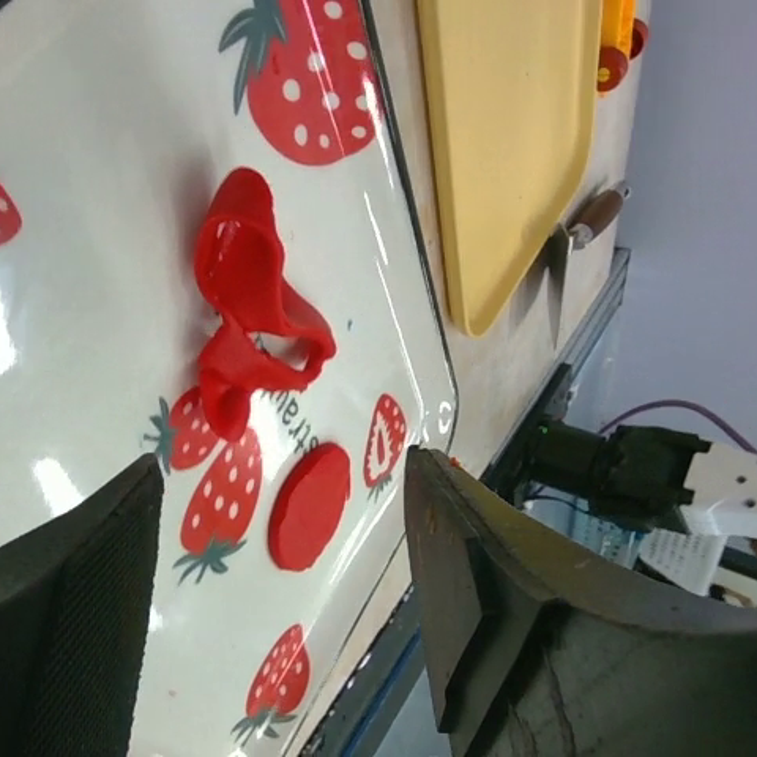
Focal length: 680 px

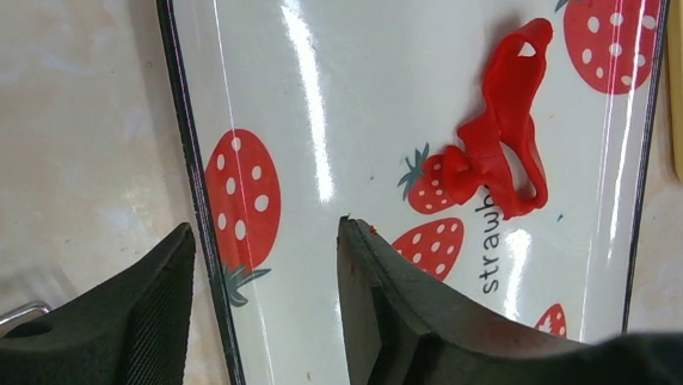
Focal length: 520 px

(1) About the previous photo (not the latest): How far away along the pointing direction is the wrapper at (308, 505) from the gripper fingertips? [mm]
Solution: 81 millimetres
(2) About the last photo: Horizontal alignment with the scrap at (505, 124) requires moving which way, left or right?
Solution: right
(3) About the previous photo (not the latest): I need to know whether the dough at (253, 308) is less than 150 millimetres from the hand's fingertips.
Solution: yes
